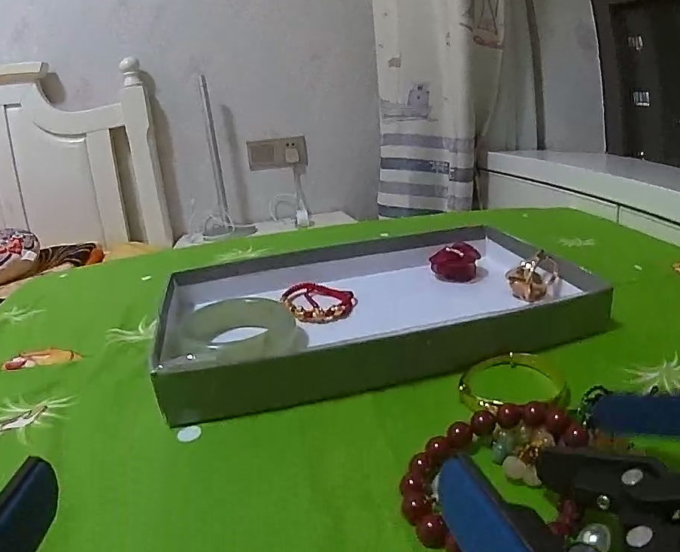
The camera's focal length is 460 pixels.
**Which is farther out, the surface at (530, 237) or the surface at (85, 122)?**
The farther one is the surface at (85, 122).

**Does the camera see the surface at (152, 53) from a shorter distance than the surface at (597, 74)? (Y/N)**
N

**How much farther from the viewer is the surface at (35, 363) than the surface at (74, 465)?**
I'd say 10.1 cm.

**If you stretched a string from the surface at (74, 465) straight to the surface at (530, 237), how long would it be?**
Roughly 48.7 cm in a straight line.

